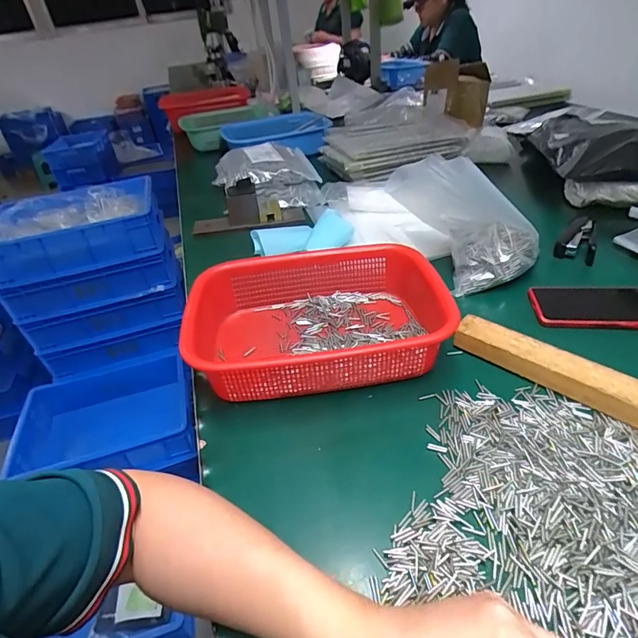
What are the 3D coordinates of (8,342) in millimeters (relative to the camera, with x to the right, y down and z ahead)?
(-1023, 78, 1376)

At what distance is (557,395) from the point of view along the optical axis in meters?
0.421

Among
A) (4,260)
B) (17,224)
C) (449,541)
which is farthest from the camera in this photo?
(17,224)

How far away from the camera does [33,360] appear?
1.396 meters

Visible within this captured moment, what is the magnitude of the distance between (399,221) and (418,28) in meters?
1.536

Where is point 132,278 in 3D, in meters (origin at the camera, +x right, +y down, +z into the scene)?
(-0.477, -0.103, 1.067)

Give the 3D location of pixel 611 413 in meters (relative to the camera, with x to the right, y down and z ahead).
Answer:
(0.275, 0.088, 0.392)

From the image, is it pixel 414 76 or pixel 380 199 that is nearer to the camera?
pixel 380 199

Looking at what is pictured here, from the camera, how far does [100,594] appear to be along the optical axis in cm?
27.3

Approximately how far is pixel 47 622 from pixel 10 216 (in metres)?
1.166

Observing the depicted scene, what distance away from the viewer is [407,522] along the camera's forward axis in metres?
0.333

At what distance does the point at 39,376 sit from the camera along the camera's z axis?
4.667ft

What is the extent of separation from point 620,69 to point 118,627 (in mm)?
2206

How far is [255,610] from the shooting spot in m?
0.248

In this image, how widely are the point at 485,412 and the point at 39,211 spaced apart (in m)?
1.208

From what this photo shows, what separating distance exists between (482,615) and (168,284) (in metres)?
1.050

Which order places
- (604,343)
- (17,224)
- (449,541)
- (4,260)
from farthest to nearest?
1. (17,224)
2. (4,260)
3. (604,343)
4. (449,541)

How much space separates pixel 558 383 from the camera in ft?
1.371

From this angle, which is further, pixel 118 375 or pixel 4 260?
pixel 118 375

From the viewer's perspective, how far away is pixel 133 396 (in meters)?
1.211

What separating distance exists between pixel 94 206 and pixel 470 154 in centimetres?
95.1

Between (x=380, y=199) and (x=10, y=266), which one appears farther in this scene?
(x=10, y=266)

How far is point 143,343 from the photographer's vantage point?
117.0 cm
